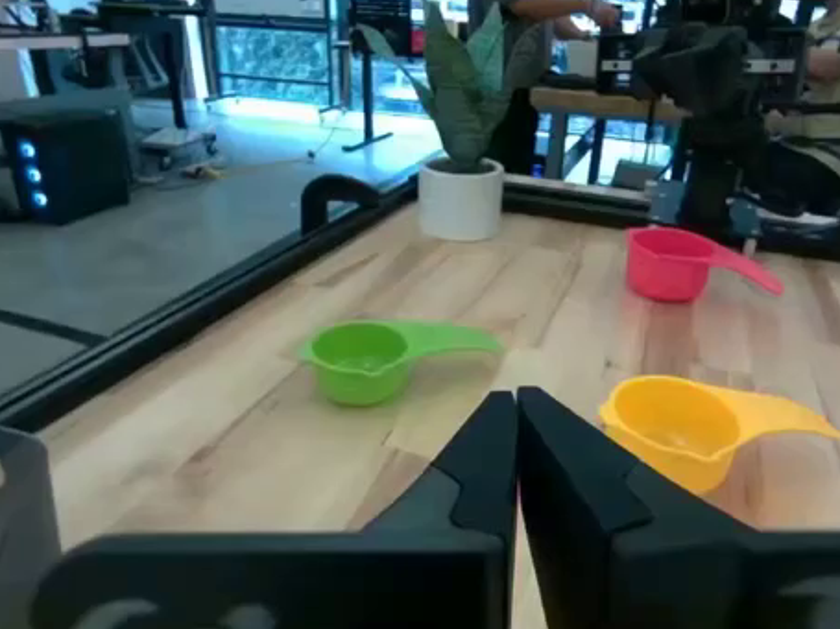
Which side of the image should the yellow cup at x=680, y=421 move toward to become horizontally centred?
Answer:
Left
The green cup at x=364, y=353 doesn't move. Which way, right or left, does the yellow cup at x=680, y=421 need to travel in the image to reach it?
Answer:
Left
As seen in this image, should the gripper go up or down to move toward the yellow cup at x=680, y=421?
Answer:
Down
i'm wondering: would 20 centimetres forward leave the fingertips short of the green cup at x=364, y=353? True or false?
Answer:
True
